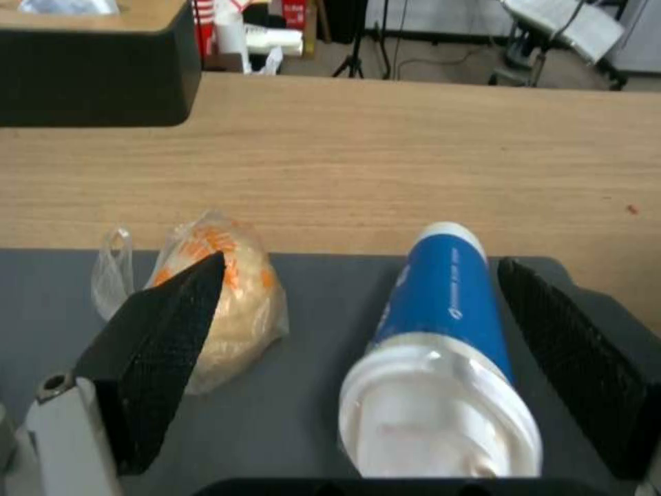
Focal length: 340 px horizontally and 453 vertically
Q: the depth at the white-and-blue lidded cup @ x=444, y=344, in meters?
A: I'd estimate 0.139 m.
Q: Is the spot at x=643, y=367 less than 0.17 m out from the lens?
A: Yes
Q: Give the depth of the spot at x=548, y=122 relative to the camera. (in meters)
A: Its depth is about 0.423 m.
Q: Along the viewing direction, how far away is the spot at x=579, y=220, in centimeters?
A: 32.5 cm, roughly.
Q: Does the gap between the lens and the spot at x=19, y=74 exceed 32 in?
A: No
